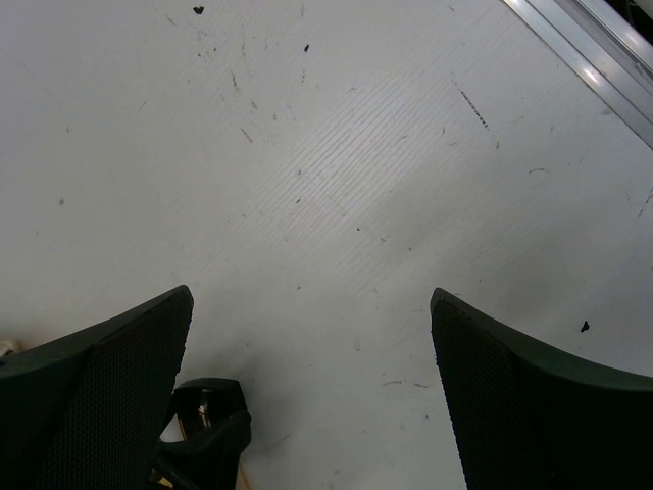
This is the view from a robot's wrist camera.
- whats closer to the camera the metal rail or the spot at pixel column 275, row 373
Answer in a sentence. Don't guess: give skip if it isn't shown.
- Between the metal rail and the spot at pixel column 275, row 373, the one more in the foreground is the metal rail.
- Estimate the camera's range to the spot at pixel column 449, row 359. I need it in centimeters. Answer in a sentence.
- The camera is separated from the spot at pixel column 449, row 359 by 12.5 cm.
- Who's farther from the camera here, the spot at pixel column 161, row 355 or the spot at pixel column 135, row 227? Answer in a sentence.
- Between the spot at pixel column 161, row 355 and the spot at pixel column 135, row 227, the object deeper in the scene is the spot at pixel column 135, row 227.
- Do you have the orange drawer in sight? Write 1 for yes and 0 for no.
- 0
